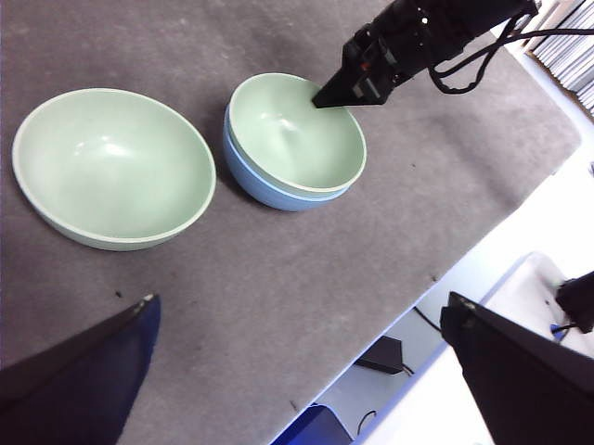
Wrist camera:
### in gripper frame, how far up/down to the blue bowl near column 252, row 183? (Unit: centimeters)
The gripper should go 2.5 cm down.

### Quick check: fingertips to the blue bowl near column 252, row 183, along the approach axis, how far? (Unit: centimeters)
Around 24.5 cm to go.

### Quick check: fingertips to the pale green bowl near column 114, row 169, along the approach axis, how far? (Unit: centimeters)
Around 23.9 cm to go.

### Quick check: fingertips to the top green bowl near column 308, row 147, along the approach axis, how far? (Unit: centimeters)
Around 34.5 cm to go.

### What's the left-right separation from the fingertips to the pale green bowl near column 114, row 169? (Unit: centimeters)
About 16.1 cm left, I think.

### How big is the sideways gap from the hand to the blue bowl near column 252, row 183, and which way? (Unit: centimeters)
It comes to 4.5 cm left.

